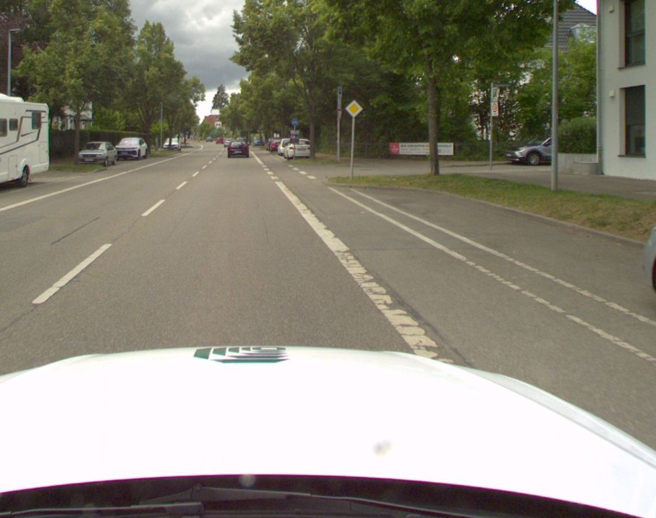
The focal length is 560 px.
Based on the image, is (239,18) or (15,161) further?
(239,18)

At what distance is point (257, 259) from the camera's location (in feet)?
23.4

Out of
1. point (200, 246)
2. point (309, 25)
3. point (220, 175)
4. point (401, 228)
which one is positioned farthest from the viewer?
point (309, 25)

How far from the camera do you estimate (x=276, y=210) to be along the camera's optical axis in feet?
38.7

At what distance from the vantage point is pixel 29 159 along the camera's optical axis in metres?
17.0

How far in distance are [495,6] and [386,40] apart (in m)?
5.14

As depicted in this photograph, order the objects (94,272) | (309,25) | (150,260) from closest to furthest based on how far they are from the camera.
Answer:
(94,272)
(150,260)
(309,25)

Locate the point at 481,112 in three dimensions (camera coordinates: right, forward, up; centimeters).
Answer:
(914, 3515, 884)

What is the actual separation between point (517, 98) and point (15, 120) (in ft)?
86.4

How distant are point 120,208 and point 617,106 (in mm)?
16347

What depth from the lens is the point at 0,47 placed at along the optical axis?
2675cm

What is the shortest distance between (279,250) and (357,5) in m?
10.7

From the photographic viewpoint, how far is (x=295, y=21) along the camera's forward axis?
95.3ft

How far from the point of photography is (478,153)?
33.6 m

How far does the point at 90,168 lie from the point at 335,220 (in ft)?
61.1

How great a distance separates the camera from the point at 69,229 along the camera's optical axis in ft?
29.7

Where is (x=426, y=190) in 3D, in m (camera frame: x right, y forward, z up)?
(2.60, 16.02, 1.88)

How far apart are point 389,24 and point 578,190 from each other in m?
7.45

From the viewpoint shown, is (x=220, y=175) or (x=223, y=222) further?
(x=220, y=175)

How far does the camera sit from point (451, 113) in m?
36.2

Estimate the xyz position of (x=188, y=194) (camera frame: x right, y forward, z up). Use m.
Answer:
(-3.88, 15.19, 1.71)

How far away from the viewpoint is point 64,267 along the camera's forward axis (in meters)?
6.44

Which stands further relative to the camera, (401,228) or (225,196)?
(225,196)
